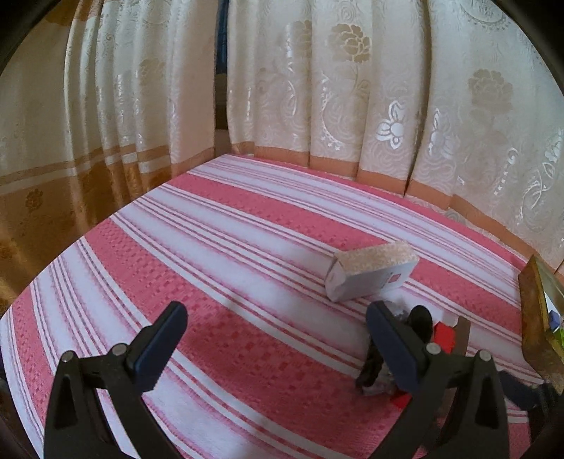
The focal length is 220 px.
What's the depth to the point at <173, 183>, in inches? 13.4 inches
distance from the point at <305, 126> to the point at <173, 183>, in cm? 25.7 centimeters
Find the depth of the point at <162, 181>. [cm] 54.4 centimeters
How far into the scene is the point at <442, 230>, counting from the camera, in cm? 26.8 centimeters
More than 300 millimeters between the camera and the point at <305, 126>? yes
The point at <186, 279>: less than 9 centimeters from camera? no
